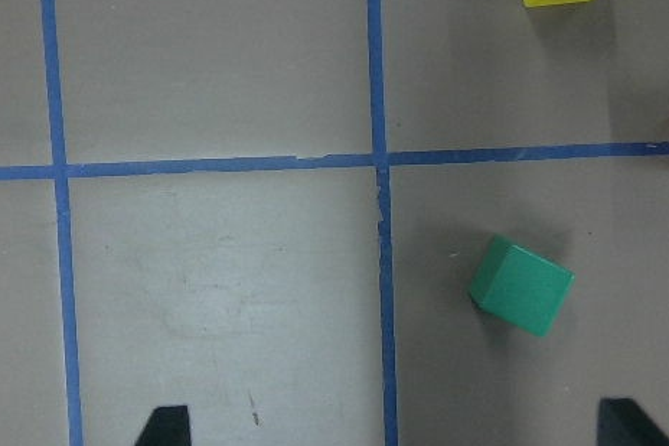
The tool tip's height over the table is 13.4 in.
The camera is 19.6 in above the table.
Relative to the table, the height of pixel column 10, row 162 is 0.0 in.
